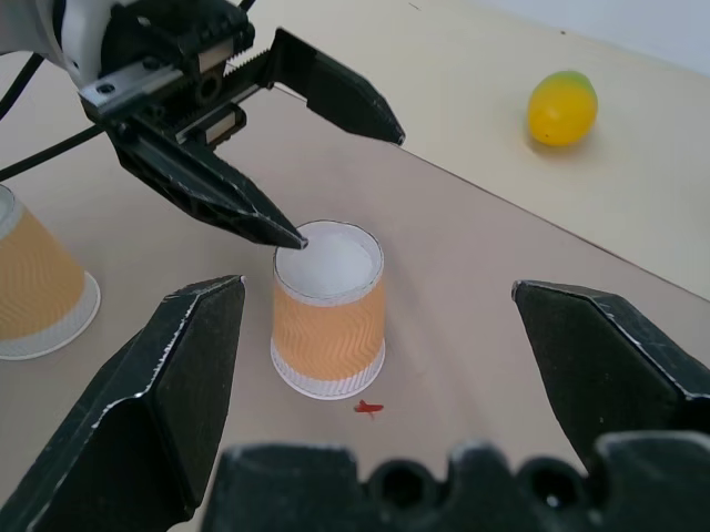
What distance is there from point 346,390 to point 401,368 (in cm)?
4.1

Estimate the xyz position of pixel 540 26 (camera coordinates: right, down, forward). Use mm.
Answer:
(298, -374, 672)

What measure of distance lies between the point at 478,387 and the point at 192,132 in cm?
21.7

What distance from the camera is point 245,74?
19.3 centimetres

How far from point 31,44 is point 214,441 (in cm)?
20.4

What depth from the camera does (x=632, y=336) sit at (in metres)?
0.07

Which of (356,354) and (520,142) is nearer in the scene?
(356,354)

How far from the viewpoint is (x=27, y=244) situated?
230 millimetres

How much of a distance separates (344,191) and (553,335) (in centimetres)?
31.3

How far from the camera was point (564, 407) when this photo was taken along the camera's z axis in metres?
0.08

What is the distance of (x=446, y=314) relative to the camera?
306mm

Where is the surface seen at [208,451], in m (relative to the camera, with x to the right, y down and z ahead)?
(-0.024, 0.032, 0.074)

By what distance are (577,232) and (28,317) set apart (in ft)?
1.33

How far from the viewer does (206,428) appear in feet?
0.24

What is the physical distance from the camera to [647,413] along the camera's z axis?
0.06m

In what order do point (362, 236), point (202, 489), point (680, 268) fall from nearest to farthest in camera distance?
1. point (202, 489)
2. point (362, 236)
3. point (680, 268)

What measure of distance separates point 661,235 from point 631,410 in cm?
39.6

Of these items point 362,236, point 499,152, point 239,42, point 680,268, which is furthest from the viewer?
point 499,152

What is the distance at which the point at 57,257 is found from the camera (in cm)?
25.3

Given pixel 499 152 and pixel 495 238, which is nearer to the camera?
pixel 495 238

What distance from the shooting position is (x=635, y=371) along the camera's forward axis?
0.07 m

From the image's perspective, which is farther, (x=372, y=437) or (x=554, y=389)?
(x=372, y=437)

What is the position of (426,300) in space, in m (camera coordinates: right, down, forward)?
(0.055, 0.025, 0.312)
